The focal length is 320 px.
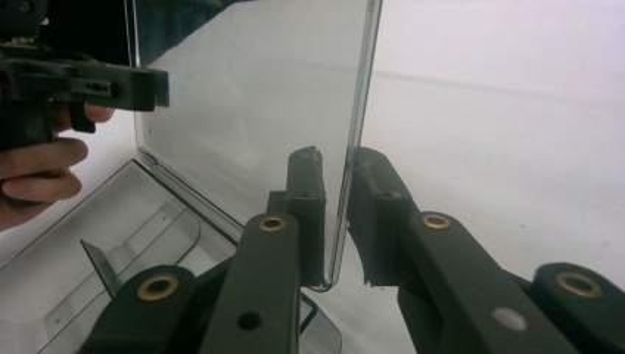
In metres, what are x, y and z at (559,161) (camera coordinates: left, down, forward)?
(-0.124, -0.008, 0.159)

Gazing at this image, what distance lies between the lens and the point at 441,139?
195 mm

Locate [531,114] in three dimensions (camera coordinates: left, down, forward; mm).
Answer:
(-127, -36, 184)

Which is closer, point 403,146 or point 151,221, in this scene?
point 403,146

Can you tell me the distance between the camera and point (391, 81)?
0.822 feet

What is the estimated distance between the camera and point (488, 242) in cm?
14.5

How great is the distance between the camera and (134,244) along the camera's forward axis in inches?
8.81

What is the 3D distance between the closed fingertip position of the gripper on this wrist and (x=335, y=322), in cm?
6.8

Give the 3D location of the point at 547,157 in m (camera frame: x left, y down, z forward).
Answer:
(-0.121, -0.010, 0.163)

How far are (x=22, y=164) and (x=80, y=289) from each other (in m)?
0.09

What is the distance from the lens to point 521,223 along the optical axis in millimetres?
146

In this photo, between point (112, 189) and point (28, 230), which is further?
point (28, 230)

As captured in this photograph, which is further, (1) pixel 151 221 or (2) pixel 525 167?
(1) pixel 151 221

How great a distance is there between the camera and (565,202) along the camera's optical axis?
0.14 m

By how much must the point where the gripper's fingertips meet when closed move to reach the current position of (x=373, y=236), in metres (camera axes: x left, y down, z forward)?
(-0.006, 0.008, -0.035)

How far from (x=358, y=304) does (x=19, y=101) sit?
0.699 feet

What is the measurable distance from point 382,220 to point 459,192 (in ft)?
0.36

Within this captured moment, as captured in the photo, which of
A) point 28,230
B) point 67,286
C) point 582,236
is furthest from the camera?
point 28,230

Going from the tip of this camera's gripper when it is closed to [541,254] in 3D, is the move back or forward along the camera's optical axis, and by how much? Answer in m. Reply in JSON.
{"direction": "forward", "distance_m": 0.022}

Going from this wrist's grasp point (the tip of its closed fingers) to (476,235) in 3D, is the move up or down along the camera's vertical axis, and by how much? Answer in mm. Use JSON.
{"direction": "down", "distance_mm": 21}

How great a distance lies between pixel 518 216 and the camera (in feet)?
0.49

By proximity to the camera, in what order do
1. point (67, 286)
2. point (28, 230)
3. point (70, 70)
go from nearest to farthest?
point (70, 70)
point (67, 286)
point (28, 230)

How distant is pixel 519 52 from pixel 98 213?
1.008 ft

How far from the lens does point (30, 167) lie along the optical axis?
19.5 centimetres

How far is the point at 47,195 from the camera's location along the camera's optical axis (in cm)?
20.0

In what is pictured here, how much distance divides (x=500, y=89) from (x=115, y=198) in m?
0.26

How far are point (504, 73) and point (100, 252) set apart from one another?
297 millimetres
